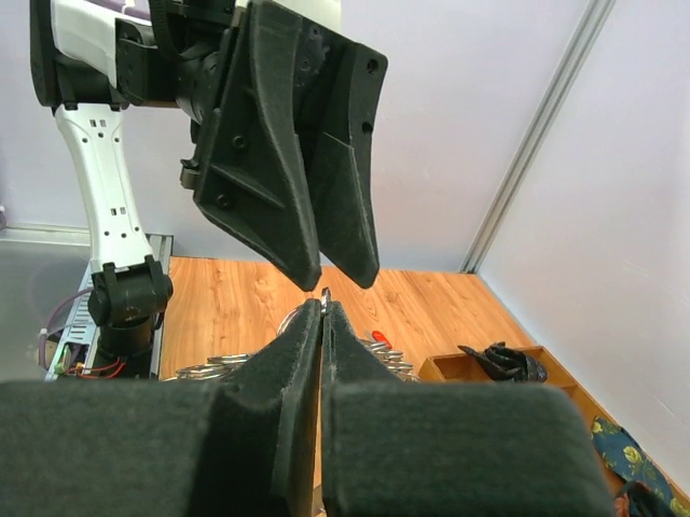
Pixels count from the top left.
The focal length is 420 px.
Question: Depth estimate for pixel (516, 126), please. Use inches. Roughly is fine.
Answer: 36 inches

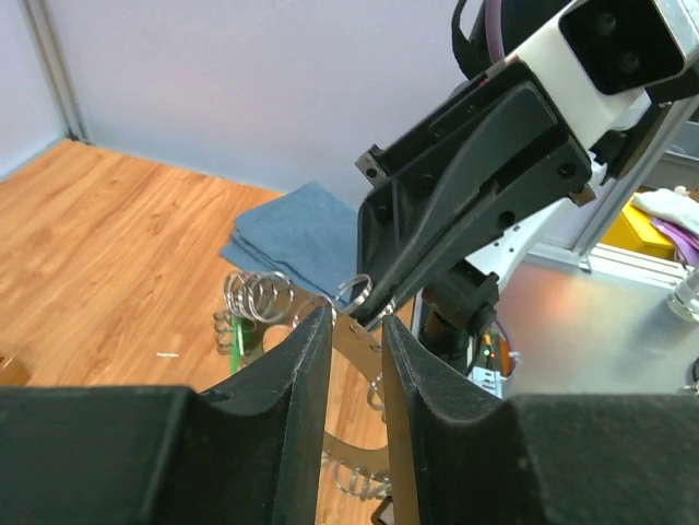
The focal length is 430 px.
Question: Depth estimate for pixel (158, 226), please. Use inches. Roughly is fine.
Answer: 27 inches

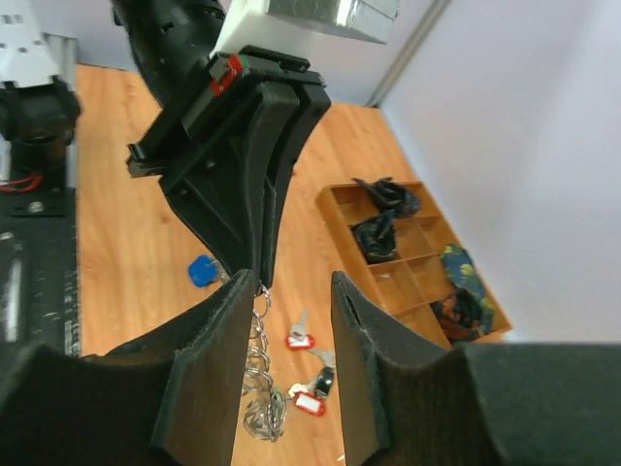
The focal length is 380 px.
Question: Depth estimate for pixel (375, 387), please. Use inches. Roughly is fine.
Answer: 2 inches

